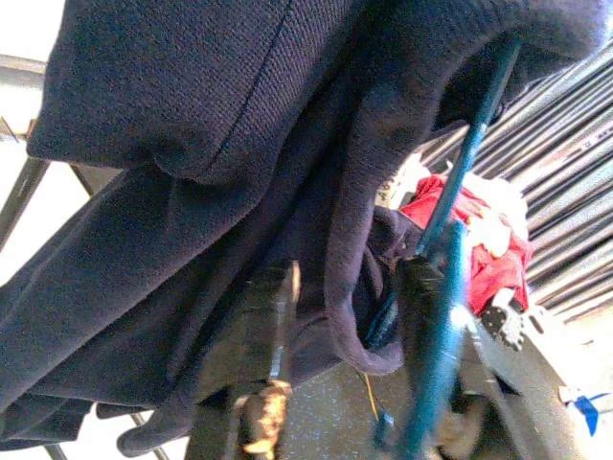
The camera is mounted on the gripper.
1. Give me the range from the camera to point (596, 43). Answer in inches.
It's roughly 3.0 inches from the lens.
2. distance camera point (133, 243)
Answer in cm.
Roughly 10.4 centimetres.
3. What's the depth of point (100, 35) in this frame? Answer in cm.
7.3 centimetres from the camera.
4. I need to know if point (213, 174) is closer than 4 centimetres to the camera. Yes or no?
no
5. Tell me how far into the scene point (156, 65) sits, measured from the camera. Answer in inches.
Maybe 3.0 inches.
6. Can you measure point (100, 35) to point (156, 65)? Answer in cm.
About 1.1 centimetres apart.
